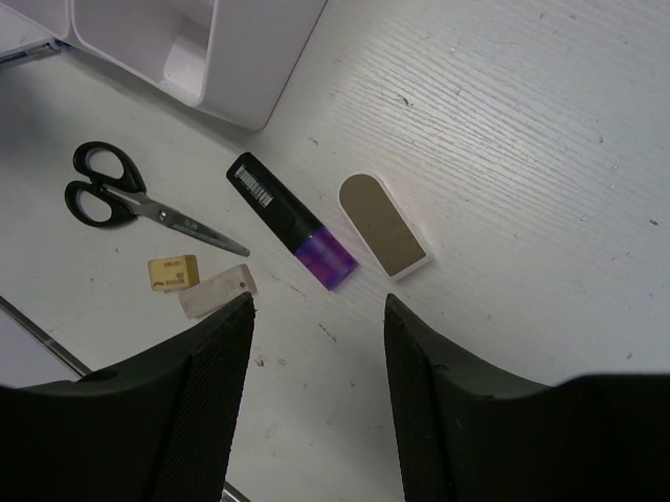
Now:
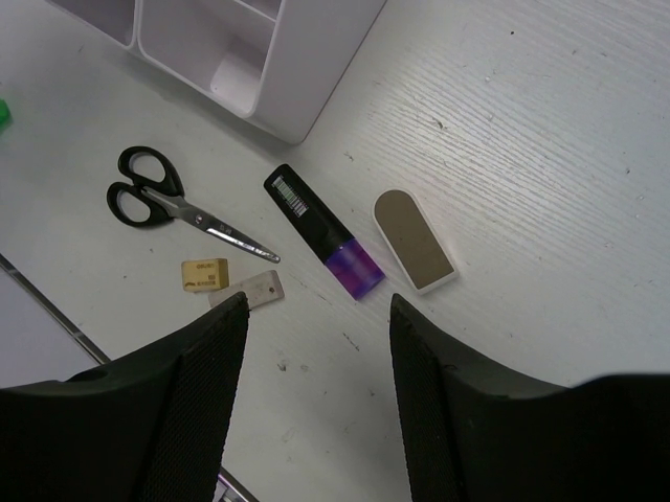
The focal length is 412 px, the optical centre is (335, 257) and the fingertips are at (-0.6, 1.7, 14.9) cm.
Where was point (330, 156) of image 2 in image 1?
[294, 141]
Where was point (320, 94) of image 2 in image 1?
[278, 76]
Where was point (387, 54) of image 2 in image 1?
[347, 29]
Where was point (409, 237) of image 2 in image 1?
[377, 223]
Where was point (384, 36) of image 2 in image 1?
[343, 9]
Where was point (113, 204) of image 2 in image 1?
[72, 204]
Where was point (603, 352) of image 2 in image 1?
[583, 329]
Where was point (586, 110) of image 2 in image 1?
[556, 77]
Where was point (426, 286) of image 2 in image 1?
[399, 272]
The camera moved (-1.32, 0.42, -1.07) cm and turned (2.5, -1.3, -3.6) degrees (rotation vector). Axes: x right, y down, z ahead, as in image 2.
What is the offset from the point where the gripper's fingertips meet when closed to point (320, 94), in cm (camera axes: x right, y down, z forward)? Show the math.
Match in image 1: (278, 76)
Lens distortion: small
Without the rotation = (278, 76) rotated by (-2.5, 1.3, 3.6) degrees = (299, 95)
Shift in x = 299 - 320 = -21 px
Pixels from centre = 299 - 335 = -36 px
Depth = (focal length × move right - pixels from centre × move ahead) / shift = (412 × (-1.32) - (-36) × (-1.07)) / (-21) = (-543.84 - 38.52) / (-21) = -582.36 / (-21) = 27.7 cm
Right of the camera = (x - centre x) × depth / focal length = (320 - 335) × 27.7 / 412 = -1.0 cm
Down from the camera = (y - centre y) × depth / focal length = (94 - 257) × 27.7 / 412 = -11.0 cm
From the fingertips = (right, down, depth) - fingertips = (-1.0, -11.0, 27.7) - (-0.6, 1.7, 14.9) = (-0.4, -12.7, 12.8) cm
Between the fingers? no
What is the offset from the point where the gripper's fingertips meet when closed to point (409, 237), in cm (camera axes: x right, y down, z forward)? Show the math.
Match in image 1: (377, 223)
Lens distortion: small
Without the rotation = (377, 223) rotated by (-2.5, 1.3, 3.6) degrees = (388, 244)
Shift in x = 388 - 409 = -21 px
Pixels from centre = 388 - 335 = 53 px
Depth = (focal length × move right - pixels from centre × move ahead) / shift = (412 × (-1.32) - 53 × (-1.07)) / (-21) = (-543.84 - (-56.71)) / (-21) = -487.13 / (-21) = 23.2 cm
Right of the camera = (x - centre x) × depth / focal length = (409 - 335) × 23.2 / 412 = 4.2 cm
Down from the camera = (y - centre y) × depth / focal length = (237 - 257) × 23.2 / 412 = -1.1 cm
From the fingertips = (right, down, depth) - fingertips = (4.2, -1.1, 23.2) - (-0.6, 1.7, 14.9) = (4.8, -2.8, 8.3) cm
Between the fingers? no
